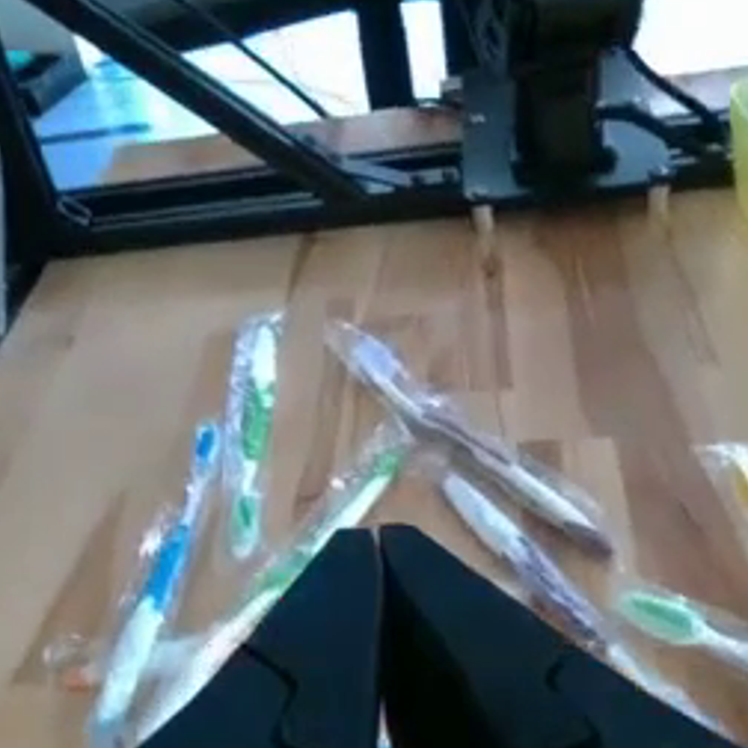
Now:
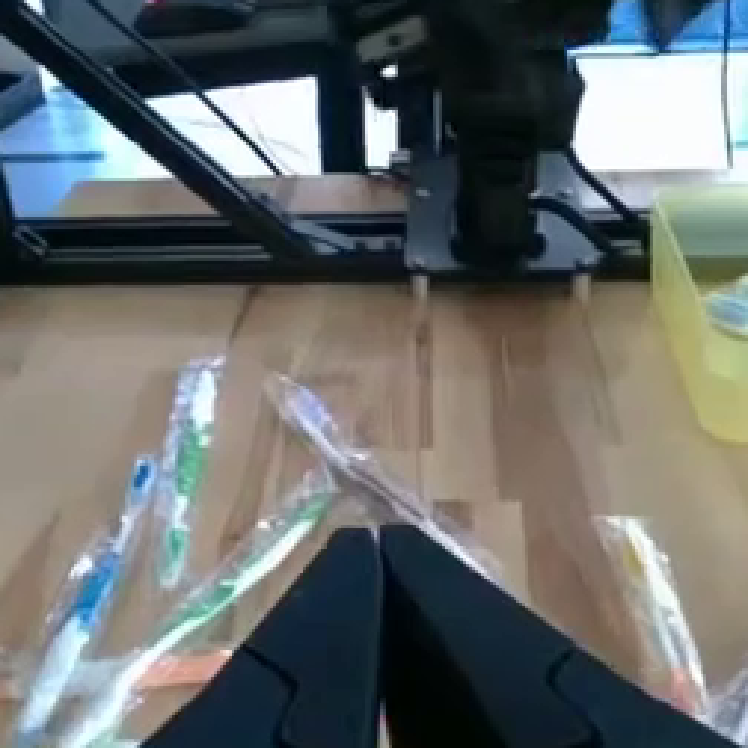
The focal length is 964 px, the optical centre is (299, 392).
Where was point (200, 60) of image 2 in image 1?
[233, 7]
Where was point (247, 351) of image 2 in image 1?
[307, 303]
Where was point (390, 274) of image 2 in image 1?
[450, 207]
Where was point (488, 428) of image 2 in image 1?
[571, 361]
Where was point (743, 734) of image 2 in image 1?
out of view
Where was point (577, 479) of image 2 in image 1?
[673, 407]
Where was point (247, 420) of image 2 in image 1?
[312, 374]
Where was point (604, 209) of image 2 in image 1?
[677, 113]
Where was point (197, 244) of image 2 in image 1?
[245, 197]
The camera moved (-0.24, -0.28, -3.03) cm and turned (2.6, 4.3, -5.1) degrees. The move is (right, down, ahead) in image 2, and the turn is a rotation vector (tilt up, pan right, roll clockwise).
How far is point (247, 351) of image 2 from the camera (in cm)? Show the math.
Same point in image 1: (307, 303)
Lens distortion: small
Without the rotation = (307, 303) rotated by (-2.6, -4.3, 5.1) degrees = (241, 345)
Disparity in x = 241 − 247 = -6 px, too small to triangulate
Estimated depth ≈ 60.5 cm
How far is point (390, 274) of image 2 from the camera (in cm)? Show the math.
Same point in image 1: (450, 207)
Lens distortion: small
Without the rotation = (450, 207) rotated by (-2.6, -4.3, 5.1) degrees = (389, 264)
Disparity in y = 264 − 274 = -10 px
Pixels from centre = 264 − 392 = -128 px
Depth = (focal length × move down − pixels from centre × move ahead) / disparity = (964 × (-0.28) − (-128) × (-3.03)) / (-10) = (-269.92 − 387.84) / (-10) = -657.76 / (-10) = 65.8 cm
